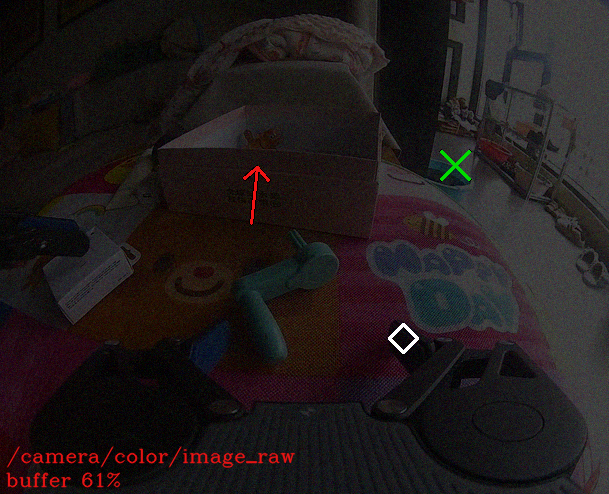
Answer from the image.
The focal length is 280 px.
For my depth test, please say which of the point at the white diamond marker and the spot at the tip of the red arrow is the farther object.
the spot at the tip of the red arrow
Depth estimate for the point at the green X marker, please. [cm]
189.1cm
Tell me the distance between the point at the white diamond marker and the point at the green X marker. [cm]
220.3cm
